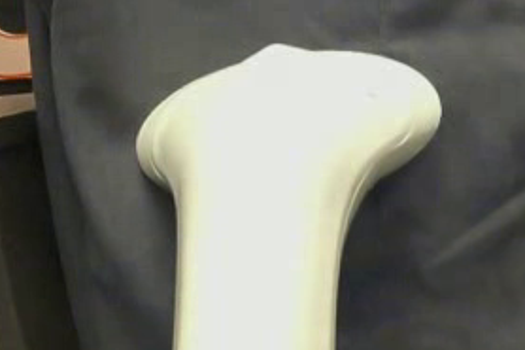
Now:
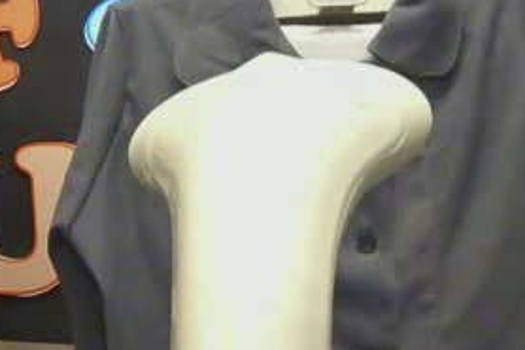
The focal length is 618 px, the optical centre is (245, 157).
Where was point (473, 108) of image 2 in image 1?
out of view
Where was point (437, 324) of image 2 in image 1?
out of view
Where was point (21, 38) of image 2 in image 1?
out of view
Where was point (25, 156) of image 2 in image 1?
out of view
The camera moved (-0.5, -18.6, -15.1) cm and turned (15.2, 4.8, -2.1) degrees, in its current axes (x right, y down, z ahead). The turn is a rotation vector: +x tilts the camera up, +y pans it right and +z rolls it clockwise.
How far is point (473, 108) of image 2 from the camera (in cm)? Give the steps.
Match in image 1: out of view, so can't triangulate
Estimated depth ~ 46.2 cm
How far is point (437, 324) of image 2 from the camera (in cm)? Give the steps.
Match in image 1: out of view, so can't triangulate
Estimated depth ~ 42.6 cm
